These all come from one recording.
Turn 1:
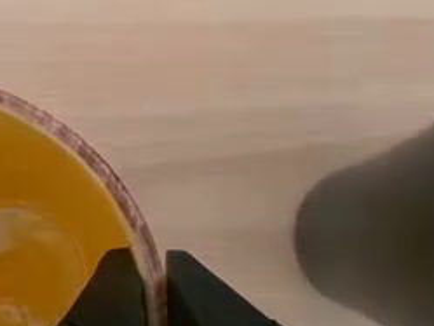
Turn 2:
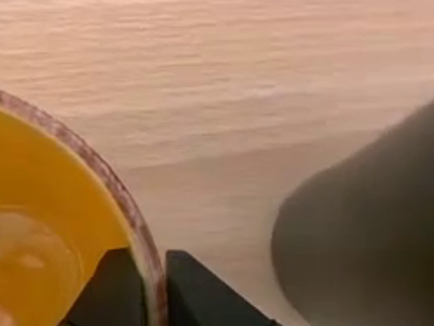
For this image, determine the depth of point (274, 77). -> Approximately 209 mm.
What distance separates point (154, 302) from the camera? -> The camera is 89 mm from point (154, 302).
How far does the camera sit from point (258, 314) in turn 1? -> Its depth is about 80 mm.
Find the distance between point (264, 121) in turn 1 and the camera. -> Depth: 247 mm.
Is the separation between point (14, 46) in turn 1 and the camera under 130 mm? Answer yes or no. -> No
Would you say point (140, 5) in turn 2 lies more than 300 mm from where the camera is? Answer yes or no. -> No
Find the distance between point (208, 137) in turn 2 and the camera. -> Depth: 203 mm.
